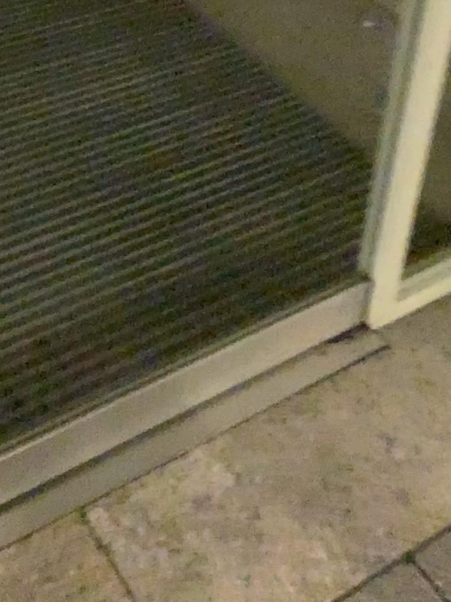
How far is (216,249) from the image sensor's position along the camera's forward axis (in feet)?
6.29

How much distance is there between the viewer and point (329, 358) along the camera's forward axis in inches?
68.0

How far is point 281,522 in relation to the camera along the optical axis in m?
1.51

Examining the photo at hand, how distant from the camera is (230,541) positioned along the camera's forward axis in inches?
58.7

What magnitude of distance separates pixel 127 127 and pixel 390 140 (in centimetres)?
82

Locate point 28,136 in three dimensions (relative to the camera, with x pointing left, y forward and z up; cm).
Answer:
(42, 214, 35)

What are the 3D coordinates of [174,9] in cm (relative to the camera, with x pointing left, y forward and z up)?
(13, 254, 75)

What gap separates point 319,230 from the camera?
1971 mm

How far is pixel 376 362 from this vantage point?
174cm

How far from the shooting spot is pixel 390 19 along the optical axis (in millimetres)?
2530

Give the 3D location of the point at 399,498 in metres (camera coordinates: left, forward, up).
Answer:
(-0.26, 1.55, -0.29)

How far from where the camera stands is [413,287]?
68.5 inches

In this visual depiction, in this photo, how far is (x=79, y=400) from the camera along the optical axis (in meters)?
1.59

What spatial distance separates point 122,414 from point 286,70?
1.13m
